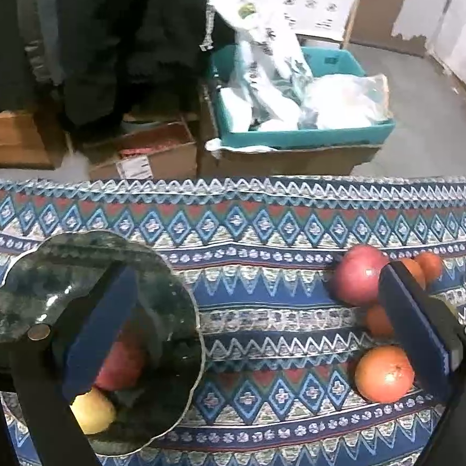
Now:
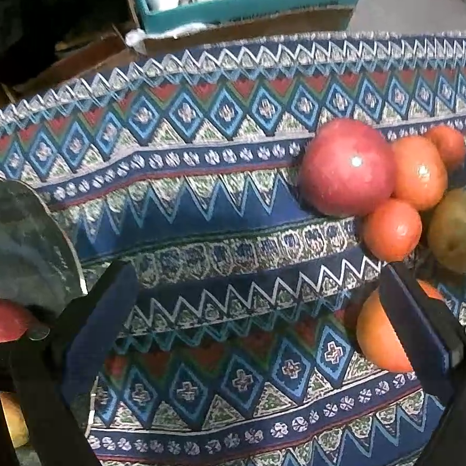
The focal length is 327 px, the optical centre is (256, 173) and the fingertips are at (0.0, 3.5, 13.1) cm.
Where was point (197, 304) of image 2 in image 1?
[261, 345]
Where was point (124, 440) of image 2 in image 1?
[187, 433]
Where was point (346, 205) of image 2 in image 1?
[359, 297]
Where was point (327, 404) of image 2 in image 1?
[331, 420]
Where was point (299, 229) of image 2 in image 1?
[326, 309]
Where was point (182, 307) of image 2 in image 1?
[251, 346]
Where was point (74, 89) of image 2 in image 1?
[182, 185]
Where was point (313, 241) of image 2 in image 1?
[333, 318]
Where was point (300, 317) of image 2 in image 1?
[321, 363]
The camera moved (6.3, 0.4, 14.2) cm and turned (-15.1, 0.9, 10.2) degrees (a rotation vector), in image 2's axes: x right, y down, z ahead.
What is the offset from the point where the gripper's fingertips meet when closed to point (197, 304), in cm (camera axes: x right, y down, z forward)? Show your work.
Match in image 1: (261, 345)
Lens distortion: too large to triangulate
Estimated depth: about 19.9 cm
Right of the camera: about -3.8 cm
Down from the camera: about 8.6 cm
From the fingertips = (right, down, depth) - fingertips = (-3.8, 8.6, 19.9) - (0.0, 3.5, 13.1) = (-3.8, 5.1, 6.8) cm
Between the fingers? no
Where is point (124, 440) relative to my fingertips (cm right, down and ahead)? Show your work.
Match in image 1: (187, 433)
Lens distortion: large, but it mostly cancels out here
Corrected for the turn = (187, 433) rotated by (15.1, -0.9, -10.2) degrees = (226, 322)
Disparity in y = 322 - 440 = -118 px
Pixels from centre = 322 - 173 = 149 px
Depth = (focal length * move down - pixels from centre * move ahead) / disparity = (327 * 0.4 - 149 * 14.2) / (-118) = (130.8 - 2115.8) / (-118) = -1985 / (-118) = 16.8 cm
Right of the camera: about -9.8 cm
Down from the camera: about 20.0 cm
From the fingertips = (right, down, depth) - fingertips = (-9.8, 20.0, 16.8) - (0.0, 3.5, 13.1) = (-9.8, 16.5, 3.7) cm
Between the fingers? no
